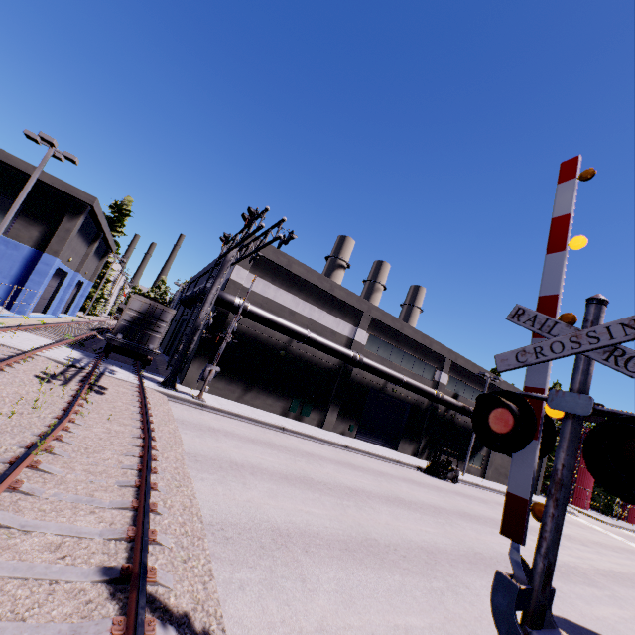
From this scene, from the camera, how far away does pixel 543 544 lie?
3217 mm

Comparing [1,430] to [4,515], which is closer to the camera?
[4,515]

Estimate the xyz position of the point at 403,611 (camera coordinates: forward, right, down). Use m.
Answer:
(5.94, 1.61, 5.51)

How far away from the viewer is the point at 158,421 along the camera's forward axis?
1126 centimetres

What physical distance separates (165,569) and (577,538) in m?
28.5

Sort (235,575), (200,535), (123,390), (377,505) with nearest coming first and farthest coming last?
(235,575) → (200,535) → (377,505) → (123,390)

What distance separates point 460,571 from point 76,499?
951cm

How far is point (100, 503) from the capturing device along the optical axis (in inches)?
214

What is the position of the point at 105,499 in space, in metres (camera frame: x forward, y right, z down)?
(5.61, -3.75, 3.22)

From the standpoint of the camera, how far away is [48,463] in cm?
605

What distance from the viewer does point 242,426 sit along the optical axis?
53.5 feet

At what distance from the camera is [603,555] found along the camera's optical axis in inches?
750

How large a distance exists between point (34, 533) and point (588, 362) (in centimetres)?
727

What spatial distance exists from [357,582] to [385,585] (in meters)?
0.73

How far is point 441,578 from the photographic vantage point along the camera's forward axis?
7.85 meters

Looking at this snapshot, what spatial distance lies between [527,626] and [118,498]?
6.28 m

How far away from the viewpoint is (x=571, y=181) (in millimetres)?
4648

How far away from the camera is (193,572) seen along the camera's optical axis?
4746 millimetres

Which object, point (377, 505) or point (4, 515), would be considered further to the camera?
point (377, 505)

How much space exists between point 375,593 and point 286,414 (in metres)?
17.6

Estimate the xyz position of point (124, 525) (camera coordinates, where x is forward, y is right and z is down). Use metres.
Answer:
(5.11, -3.11, 3.35)

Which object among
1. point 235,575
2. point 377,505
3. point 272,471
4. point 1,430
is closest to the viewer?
point 235,575

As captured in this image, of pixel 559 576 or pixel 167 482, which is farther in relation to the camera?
pixel 559 576
